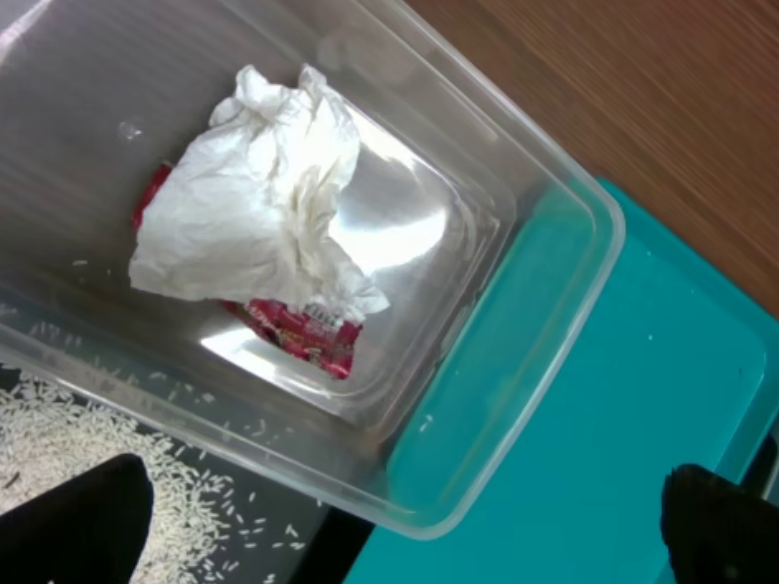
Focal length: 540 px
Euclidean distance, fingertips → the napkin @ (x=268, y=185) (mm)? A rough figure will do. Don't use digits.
One hundred ninety-eight millimetres.
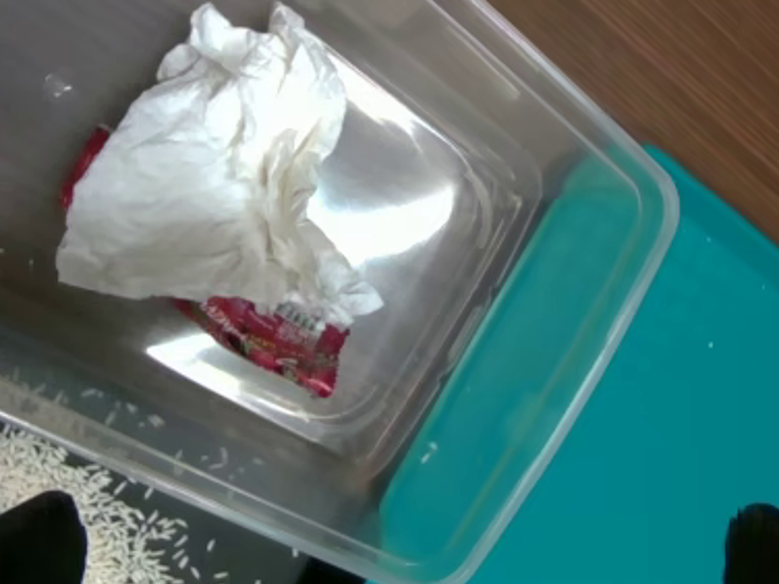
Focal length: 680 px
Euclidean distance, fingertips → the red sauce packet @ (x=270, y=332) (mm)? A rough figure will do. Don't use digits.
One hundred eighty-six millimetres.
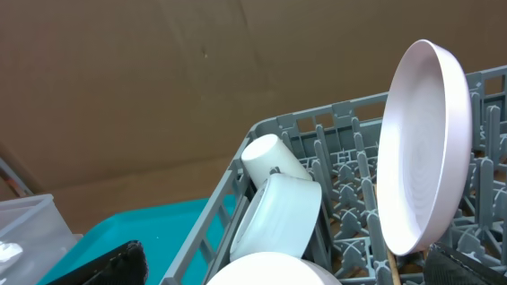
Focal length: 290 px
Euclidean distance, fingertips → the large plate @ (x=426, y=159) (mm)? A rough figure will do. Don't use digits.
Two hundred eight millimetres.
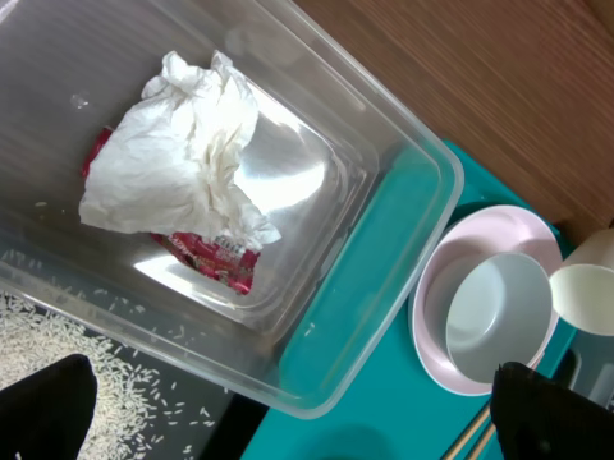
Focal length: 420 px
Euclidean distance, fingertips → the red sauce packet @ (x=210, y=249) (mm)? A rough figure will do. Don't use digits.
One hundred ninety-two millimetres.
